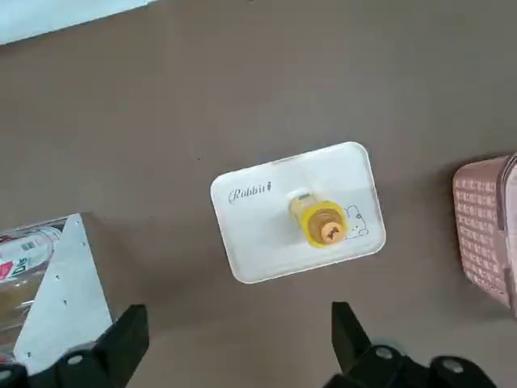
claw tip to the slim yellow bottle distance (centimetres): 27
